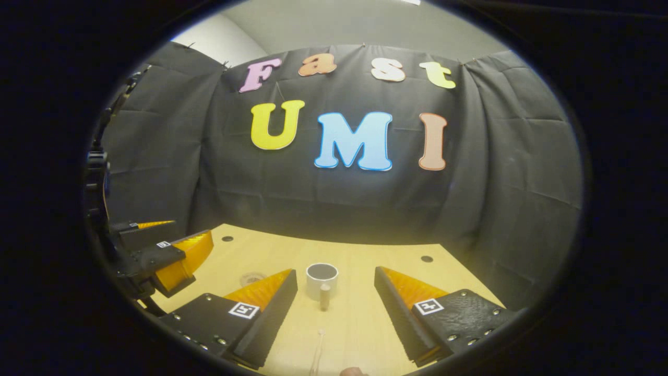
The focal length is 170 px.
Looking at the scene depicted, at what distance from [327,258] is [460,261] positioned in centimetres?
78.9

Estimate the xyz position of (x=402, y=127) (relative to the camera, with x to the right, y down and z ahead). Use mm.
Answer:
(317, -346, 689)

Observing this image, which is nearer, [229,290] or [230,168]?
[229,290]

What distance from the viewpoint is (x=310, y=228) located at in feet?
2.67

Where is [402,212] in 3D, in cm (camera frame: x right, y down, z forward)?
(31.4, 10.4, 73.1)

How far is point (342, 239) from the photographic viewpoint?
2.603 feet

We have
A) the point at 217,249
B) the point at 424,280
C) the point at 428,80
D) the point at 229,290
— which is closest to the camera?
the point at 229,290

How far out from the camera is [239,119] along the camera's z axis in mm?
816

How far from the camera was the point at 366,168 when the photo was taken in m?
0.73

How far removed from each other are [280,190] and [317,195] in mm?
194

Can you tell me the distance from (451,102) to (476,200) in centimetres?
62.6

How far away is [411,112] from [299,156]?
2.012 ft

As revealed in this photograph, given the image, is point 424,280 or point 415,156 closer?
point 424,280

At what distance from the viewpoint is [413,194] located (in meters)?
0.71

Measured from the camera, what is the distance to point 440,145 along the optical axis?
65.5cm

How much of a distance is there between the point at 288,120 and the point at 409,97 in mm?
647

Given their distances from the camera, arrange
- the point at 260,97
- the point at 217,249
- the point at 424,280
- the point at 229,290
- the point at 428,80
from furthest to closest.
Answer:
the point at 260,97 → the point at 428,80 → the point at 217,249 → the point at 424,280 → the point at 229,290

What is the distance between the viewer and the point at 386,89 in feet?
2.23

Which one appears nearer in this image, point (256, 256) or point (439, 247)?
point (256, 256)

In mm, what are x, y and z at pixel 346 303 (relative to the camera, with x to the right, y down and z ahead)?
(30, 324, 345)

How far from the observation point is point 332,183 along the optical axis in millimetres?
772

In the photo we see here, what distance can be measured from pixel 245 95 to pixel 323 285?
120.0 cm

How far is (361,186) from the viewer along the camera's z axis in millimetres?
751
